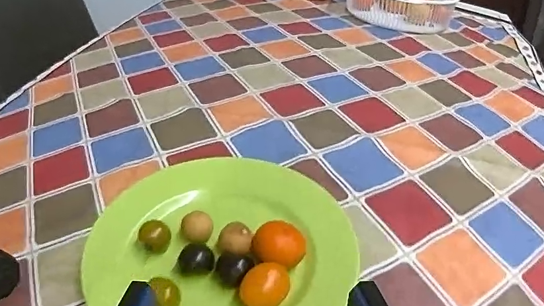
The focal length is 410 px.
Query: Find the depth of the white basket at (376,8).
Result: It's 30 inches away.
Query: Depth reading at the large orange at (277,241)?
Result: Roughly 12 inches from the viewpoint.
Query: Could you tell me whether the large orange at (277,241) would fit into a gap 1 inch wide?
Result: no
